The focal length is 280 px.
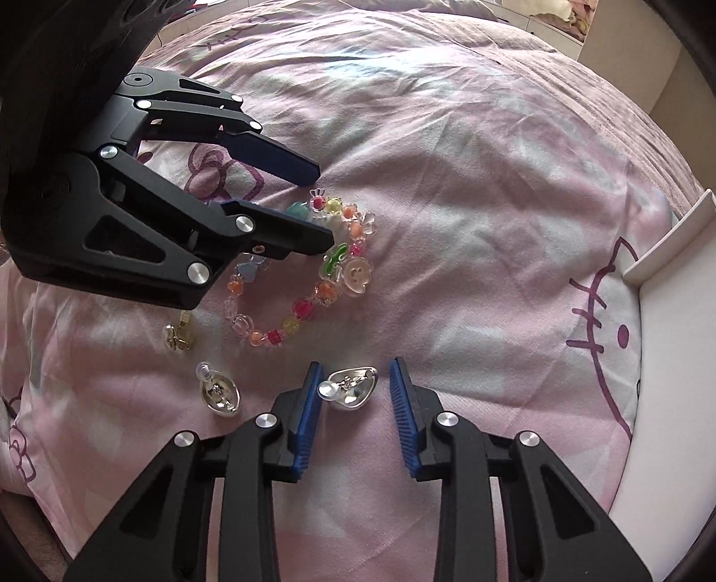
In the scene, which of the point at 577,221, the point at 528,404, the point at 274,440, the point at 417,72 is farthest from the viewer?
the point at 417,72

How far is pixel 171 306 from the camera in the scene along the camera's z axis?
7.3 cm

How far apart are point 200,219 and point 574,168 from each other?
23.8cm

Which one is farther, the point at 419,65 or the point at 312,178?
the point at 419,65

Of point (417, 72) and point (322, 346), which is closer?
point (322, 346)

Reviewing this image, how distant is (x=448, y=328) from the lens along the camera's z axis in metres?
0.124

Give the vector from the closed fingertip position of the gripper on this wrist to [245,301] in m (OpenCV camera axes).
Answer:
(-0.057, -0.035, 0.001)

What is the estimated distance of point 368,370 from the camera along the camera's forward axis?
0.389 feet

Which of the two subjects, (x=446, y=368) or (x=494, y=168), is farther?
(x=494, y=168)

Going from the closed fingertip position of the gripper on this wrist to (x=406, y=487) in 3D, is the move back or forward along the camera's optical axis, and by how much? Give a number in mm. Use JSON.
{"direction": "back", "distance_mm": 31}

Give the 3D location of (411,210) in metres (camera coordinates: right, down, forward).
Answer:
(0.029, -0.047, 0.141)

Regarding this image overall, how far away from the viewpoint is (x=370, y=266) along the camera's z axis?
0.133 metres

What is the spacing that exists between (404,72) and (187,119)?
181 millimetres

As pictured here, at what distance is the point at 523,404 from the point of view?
0.346ft

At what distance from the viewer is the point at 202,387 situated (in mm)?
115

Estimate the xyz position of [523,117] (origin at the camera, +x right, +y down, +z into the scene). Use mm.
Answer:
(136, -148, 159)

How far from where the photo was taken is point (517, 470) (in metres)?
0.058

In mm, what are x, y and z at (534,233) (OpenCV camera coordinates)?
(103, -38, 133)

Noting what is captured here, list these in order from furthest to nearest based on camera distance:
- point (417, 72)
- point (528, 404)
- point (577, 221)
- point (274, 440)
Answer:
point (417, 72) → point (577, 221) → point (528, 404) → point (274, 440)

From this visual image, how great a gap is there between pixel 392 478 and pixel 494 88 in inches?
11.60

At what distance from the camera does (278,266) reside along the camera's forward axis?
0.437ft

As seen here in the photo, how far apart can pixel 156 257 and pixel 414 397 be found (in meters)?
0.096

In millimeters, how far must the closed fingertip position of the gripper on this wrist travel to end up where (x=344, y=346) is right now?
17

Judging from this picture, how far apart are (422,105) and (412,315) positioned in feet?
0.499

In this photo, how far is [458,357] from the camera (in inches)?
4.68

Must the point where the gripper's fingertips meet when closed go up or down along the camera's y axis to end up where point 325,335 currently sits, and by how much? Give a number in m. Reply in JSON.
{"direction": "up", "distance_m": 0.019}

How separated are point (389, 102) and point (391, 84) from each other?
2.7 centimetres
